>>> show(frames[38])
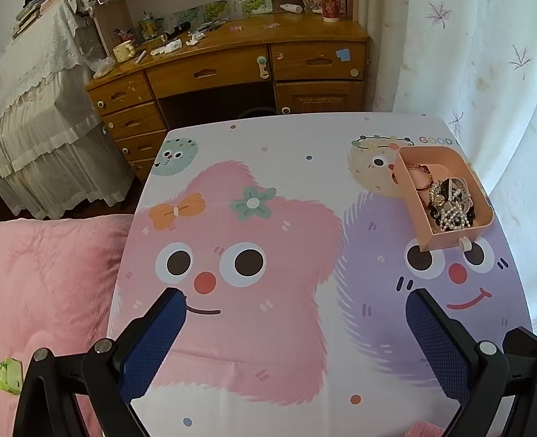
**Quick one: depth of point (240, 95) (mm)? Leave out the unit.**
1129

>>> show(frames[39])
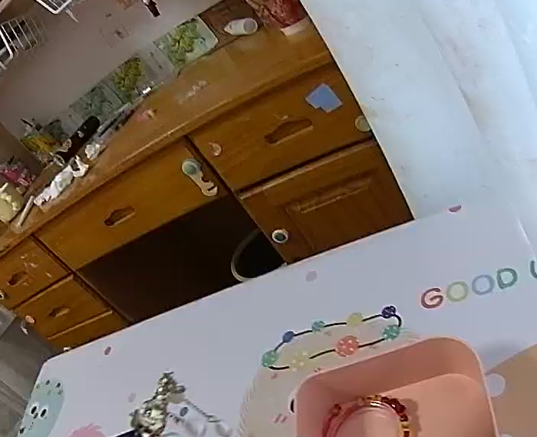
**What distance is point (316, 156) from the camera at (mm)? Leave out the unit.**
857

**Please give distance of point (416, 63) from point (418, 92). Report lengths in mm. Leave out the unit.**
29

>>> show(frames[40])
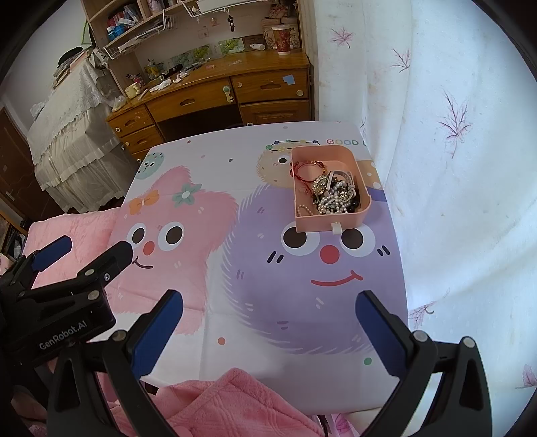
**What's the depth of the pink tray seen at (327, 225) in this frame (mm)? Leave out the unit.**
336

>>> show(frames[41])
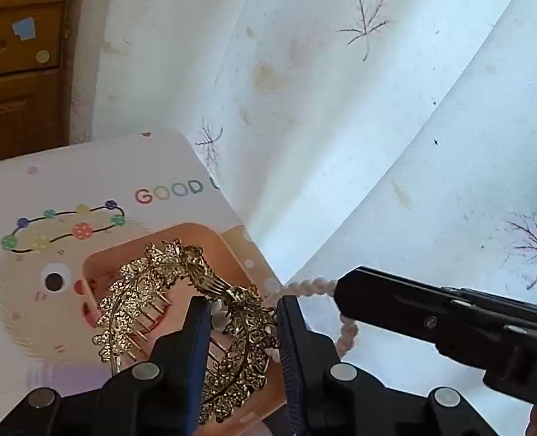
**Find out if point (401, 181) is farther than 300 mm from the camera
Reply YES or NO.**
NO

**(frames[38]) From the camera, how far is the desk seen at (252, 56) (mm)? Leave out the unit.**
781

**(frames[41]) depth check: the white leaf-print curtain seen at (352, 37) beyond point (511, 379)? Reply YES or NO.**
YES

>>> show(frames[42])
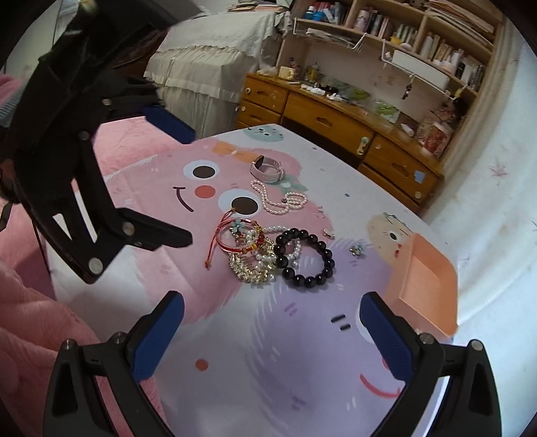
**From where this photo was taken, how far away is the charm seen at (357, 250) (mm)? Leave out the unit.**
311

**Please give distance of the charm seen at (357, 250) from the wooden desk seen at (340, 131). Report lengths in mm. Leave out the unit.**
747

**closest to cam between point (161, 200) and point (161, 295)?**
point (161, 295)

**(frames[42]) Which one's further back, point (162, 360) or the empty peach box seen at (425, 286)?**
empty peach box seen at (425, 286)

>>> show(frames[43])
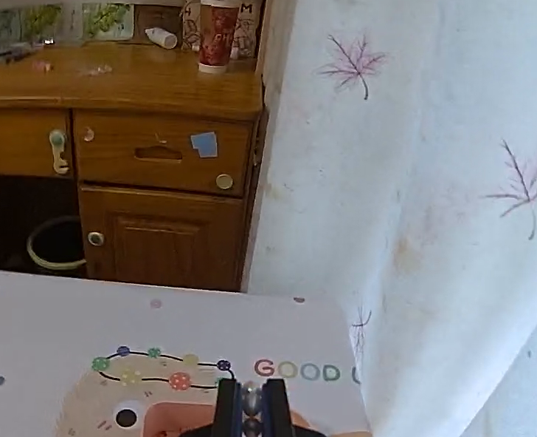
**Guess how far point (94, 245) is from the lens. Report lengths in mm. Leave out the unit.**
920

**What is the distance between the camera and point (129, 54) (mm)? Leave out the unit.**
1015

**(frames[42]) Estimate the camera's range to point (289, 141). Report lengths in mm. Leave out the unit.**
543

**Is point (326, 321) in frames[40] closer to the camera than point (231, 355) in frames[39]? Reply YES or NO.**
YES

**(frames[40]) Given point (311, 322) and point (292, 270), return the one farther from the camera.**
point (292, 270)

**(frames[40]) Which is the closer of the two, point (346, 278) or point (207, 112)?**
point (346, 278)

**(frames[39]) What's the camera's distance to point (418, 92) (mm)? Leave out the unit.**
402

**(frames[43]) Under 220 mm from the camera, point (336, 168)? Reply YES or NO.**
NO

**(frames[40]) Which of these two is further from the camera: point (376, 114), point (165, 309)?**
point (376, 114)

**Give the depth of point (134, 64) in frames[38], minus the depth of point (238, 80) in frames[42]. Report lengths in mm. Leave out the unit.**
-329

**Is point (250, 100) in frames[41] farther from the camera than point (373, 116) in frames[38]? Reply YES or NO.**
NO

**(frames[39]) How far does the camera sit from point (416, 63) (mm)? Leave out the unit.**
385

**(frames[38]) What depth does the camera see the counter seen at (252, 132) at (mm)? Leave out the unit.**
531

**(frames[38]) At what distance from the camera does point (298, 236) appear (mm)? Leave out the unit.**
379

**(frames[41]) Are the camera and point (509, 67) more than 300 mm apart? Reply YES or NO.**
NO

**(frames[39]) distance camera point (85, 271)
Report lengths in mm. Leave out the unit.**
1134

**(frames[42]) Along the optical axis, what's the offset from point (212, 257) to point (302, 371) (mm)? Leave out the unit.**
-77

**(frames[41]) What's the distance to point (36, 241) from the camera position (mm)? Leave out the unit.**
270

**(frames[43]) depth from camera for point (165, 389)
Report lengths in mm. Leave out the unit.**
368

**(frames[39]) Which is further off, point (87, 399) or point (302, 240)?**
point (302, 240)

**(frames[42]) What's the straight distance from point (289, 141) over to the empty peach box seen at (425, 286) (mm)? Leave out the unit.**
470

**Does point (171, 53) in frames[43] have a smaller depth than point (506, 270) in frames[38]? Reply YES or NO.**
NO

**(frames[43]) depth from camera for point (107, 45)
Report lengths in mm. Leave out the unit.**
1097

